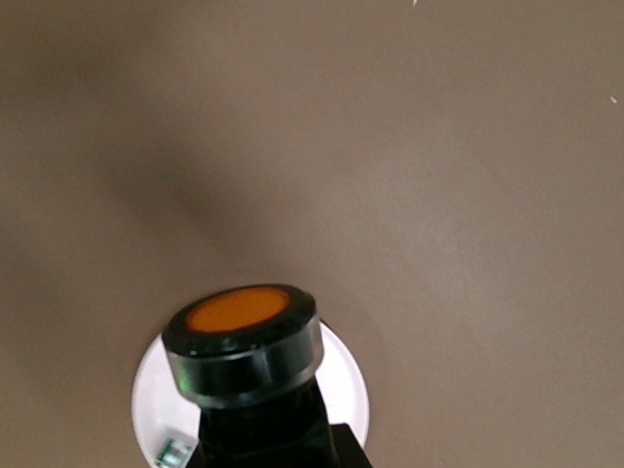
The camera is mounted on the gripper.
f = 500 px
(1) Please report the distance between the lens and the surface at (590, 412). (in inches)
Solution: 15.6 in
(2) Of the two, the surface at (204, 390) and the surface at (443, 125), which one is farther back?
Solution: the surface at (443, 125)
(3) Estimate how far the surface at (195, 81) lies from the surface at (55, 368) in the physical scene. (in inches)
Solution: 10.0 in
(4) What's the camera's distance to the surface at (55, 368)? (in inches)
Solution: 15.8 in
(5) Determine whether the surface at (82, 417) is located at a distance greater than 30 in from the camera. Reply YES or NO.
Solution: NO
